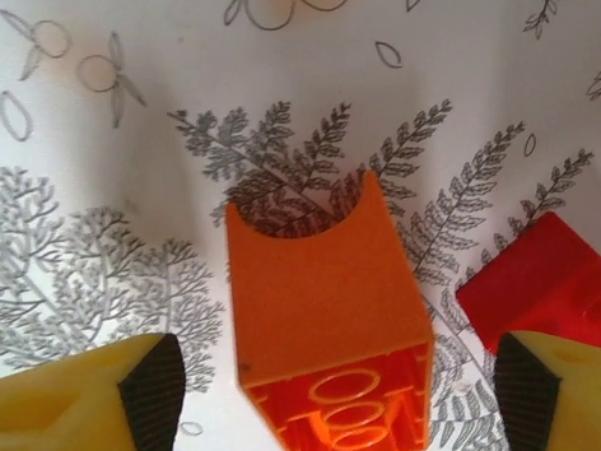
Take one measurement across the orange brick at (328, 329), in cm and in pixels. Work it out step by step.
True size: about 3.2 cm
Endpoints: (235, 351), (424, 307)
Apparent size = sqrt((424 - 235)^2 + (351 - 307)^2) = 194 px
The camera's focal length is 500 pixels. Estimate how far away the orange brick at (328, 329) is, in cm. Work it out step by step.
Depth = focal length * true size / apparent size = 500 * 3.2 / 194 = 8.2 cm
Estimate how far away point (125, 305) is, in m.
0.111
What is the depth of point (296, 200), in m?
0.106
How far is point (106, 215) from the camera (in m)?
0.101
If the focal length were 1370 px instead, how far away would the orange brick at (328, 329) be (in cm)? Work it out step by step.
Depth = focal length * true size / apparent size = 1370 * 3.2 / 194 = 22.6 cm
